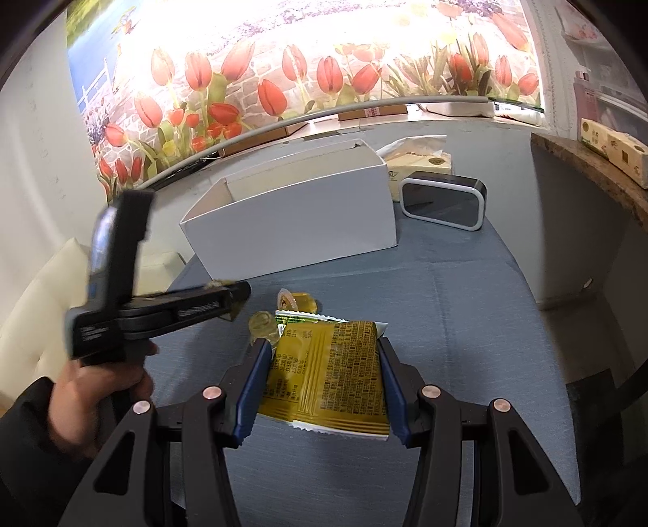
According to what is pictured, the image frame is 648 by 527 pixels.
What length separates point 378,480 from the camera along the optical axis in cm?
13.7

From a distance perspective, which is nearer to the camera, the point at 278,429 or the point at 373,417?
the point at 373,417

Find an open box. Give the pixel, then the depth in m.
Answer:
(291, 223), 0.308 m

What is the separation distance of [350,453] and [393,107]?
80.3 cm

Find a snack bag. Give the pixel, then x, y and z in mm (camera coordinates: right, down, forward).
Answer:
(328, 376), at (4, 40, 98)

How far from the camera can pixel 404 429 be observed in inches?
2.50

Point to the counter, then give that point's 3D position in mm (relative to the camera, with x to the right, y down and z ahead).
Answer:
[465,308], at (154, 29, 229)

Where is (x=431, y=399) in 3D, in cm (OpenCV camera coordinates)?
(3.6, 3.8, 6.8)

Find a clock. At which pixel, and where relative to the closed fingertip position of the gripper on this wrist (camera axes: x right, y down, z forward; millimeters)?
(444, 199), offset (182, -155, 190)

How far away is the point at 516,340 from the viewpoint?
0.18 m

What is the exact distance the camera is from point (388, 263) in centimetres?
31.4

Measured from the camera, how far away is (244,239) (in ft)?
1.06

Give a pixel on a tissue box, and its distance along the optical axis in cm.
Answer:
(420, 162), 36.3 cm

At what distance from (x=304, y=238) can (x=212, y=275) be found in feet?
0.52

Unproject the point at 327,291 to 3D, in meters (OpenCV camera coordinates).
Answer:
(0.010, 0.014, 0.305)

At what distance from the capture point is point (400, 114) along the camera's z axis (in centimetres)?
57.5

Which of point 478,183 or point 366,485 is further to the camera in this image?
point 478,183

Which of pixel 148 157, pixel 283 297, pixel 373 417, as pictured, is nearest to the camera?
pixel 373 417

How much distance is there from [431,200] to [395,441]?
322 mm

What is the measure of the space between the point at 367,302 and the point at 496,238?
0.734ft

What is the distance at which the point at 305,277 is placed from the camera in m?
0.34

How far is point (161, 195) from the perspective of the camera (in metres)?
0.71

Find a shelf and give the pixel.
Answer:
(599,162)
